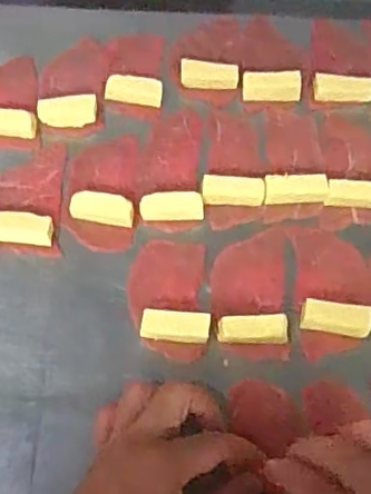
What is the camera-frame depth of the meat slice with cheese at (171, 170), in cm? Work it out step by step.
Edges: (181, 110), (171, 231)
Actual span across the line of sight ≈ 9.7 cm
Apparent span = √((181 - 171)² + (231 - 110)²) = 121 px
Focal length ≈ 650 px
Depth = focal length · actual span / apparent span = 650 · 9.7 / 121 = 52.1 cm
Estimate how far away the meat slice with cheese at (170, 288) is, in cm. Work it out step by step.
Edges: (166, 239), (167, 358)
Actual span across the line of sight ≈ 8.7 cm
Apparent span = √((167 - 166)² + (358 - 239)²) = 119 px
Depth = focal length · actual span / apparent span = 650 · 8.7 / 119 = 47.5 cm
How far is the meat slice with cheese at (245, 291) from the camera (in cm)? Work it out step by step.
Edges: (256, 233), (261, 359)
Actual span across the line of sight ≈ 9.1 cm
Apparent span = √((261 - 256)² + (359 - 233)²) = 126 px
Depth = focal length · actual span / apparent span = 650 · 9.1 / 126 = 46.9 cm
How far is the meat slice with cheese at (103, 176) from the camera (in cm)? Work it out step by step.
Edges: (111, 140), (101, 251)
Actual span across the line of sight ≈ 8.8 cm
Apparent span = √((111 - 101)² + (251 - 140)²) = 111 px
Depth = focal length · actual span / apparent span = 650 · 8.8 / 111 = 51.5 cm
